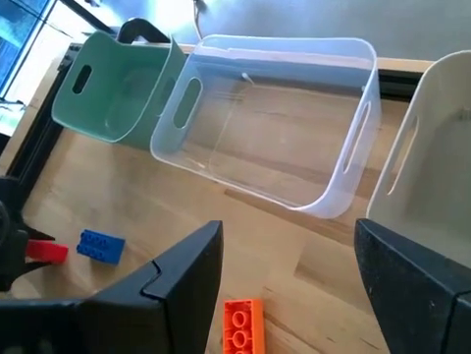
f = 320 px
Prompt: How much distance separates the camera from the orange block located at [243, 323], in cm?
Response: 28.8 cm

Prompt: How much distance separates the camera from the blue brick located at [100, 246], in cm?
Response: 40.3 cm

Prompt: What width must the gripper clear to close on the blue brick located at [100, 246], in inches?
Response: 1.3 in

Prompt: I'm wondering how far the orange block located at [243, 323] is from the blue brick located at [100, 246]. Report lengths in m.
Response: 0.226 m

